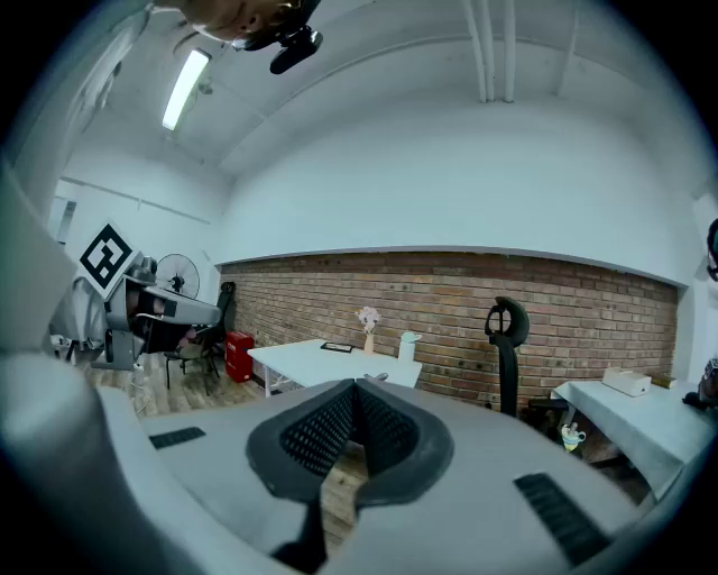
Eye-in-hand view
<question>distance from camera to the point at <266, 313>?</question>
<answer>1.64 metres</answer>
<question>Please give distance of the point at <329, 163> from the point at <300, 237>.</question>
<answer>0.75 metres</answer>
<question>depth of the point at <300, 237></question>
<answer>1.33 metres</answer>
